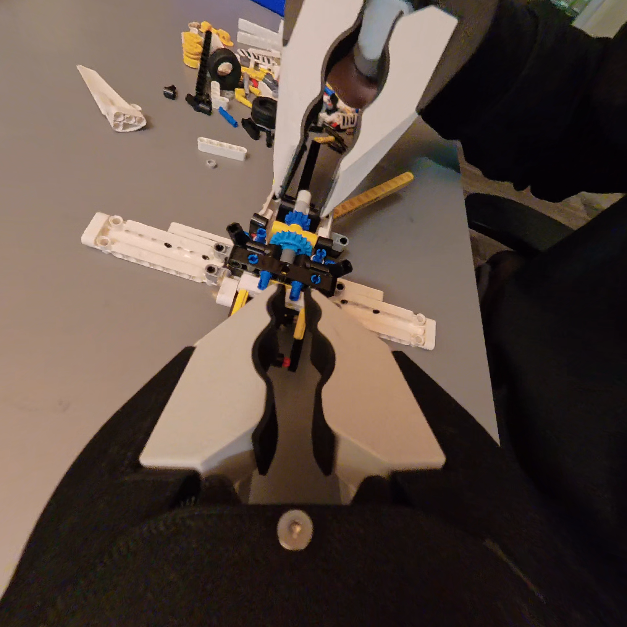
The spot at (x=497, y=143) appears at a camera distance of 12 inches.
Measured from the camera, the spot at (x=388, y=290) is 10 inches away.
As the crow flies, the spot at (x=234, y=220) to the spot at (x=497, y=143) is 10 inches.
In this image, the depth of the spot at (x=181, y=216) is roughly 8 inches.
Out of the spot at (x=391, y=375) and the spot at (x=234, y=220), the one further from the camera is the spot at (x=234, y=220).
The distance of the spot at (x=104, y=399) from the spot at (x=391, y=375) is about 6 inches.
